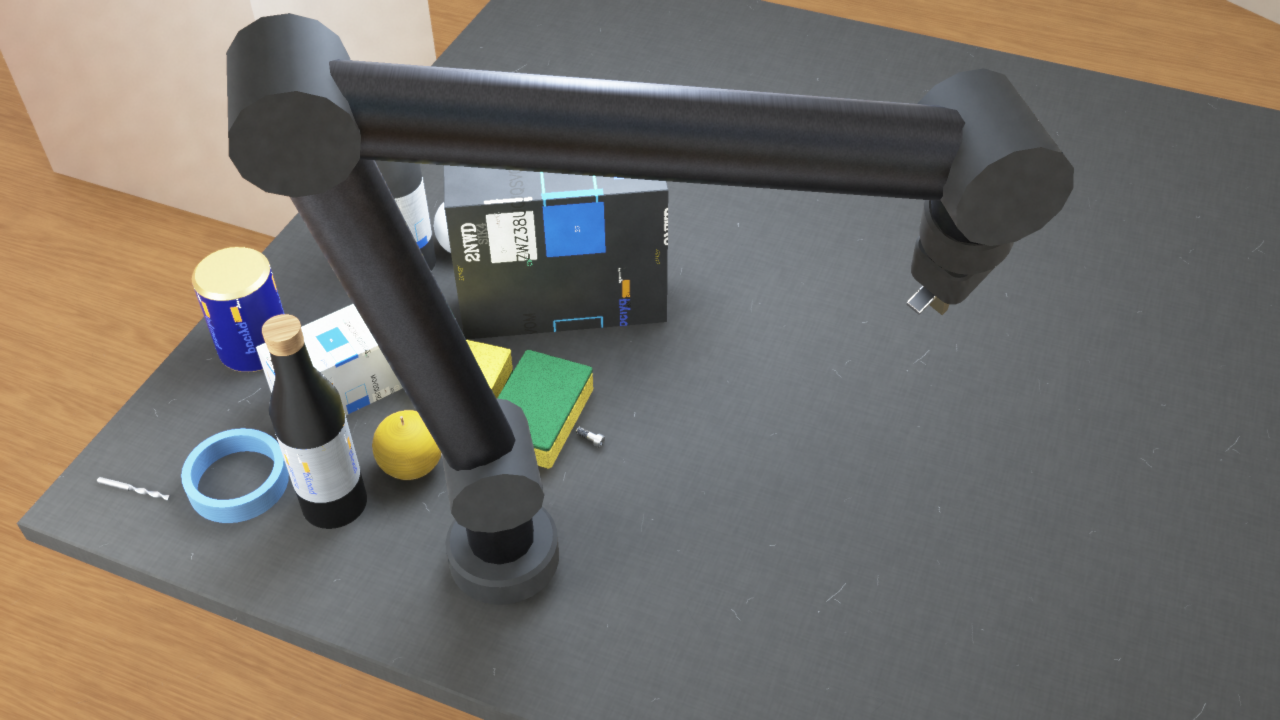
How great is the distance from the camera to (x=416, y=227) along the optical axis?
4.391 feet

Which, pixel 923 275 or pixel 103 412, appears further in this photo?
pixel 103 412

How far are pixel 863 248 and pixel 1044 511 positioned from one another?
0.378m

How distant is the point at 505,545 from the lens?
1.076m

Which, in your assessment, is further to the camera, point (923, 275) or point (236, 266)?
point (236, 266)

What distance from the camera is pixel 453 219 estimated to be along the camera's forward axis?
1204 mm

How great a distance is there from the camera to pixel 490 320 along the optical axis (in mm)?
1307

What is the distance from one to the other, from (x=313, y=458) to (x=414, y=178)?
34.4 centimetres

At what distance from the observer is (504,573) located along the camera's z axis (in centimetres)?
108.8

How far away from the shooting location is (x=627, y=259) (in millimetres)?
1267

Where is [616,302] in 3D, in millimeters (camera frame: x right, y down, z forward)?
(-24, -59, 1308)

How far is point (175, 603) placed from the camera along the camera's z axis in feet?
6.393

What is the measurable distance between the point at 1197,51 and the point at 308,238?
2.291 m

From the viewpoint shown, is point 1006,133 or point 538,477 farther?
point 538,477

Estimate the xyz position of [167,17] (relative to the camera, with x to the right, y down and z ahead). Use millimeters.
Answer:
(-809, -586, 2192)

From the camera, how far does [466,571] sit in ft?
3.574

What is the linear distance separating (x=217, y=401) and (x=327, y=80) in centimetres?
62.6
